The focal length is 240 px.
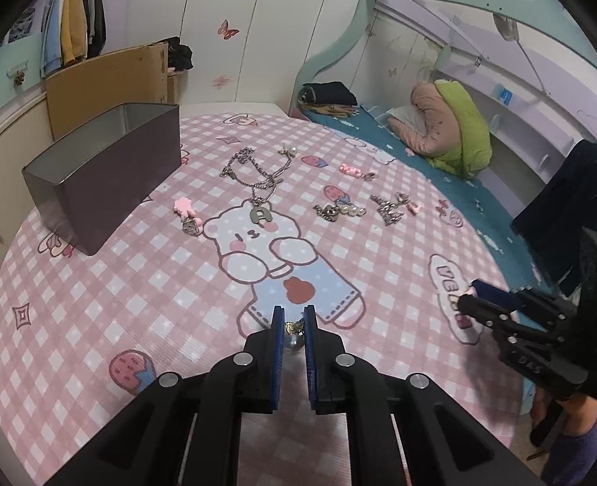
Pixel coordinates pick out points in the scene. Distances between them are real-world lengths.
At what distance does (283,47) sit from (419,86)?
35.67 inches

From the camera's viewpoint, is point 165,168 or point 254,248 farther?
point 165,168

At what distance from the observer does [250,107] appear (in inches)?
50.70

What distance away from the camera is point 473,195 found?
1.141m

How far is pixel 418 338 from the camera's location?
15.1cm

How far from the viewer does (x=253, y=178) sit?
0.770 feet

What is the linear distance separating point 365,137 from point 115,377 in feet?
4.518

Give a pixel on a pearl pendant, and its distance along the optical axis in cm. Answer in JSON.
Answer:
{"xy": [294, 342], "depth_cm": 12.3}

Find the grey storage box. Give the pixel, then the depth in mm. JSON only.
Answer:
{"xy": [99, 174], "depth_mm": 121}

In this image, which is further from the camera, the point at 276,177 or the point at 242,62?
the point at 242,62

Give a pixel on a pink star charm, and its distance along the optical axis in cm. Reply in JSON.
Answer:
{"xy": [185, 208], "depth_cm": 18.0}

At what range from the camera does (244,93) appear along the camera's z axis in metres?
1.313

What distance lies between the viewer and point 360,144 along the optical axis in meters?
0.362

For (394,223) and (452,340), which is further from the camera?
(394,223)

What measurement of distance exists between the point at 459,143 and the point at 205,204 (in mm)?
1473

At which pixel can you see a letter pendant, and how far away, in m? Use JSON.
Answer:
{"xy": [261, 210], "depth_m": 0.203}

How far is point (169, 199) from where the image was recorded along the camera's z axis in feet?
0.626

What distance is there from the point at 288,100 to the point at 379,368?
169.2 centimetres

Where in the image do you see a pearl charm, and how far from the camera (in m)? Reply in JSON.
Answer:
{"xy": [339, 212], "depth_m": 0.226}

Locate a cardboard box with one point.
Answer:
(107, 84)

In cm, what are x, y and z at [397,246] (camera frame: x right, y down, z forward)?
(9.3, 0.3, 21.3)

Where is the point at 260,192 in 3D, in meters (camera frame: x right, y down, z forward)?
(-0.036, -0.048, 0.222)

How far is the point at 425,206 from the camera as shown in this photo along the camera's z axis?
279mm
